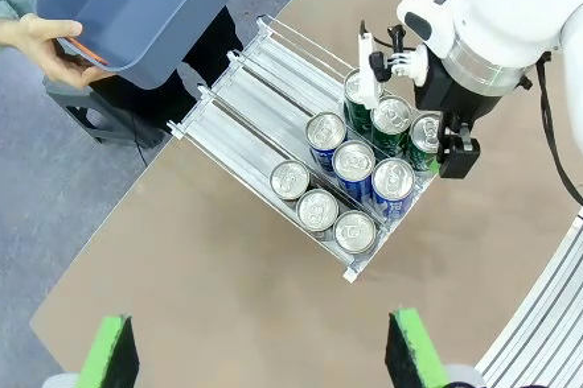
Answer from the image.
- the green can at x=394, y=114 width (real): 1.8in
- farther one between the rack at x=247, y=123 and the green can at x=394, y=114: the rack
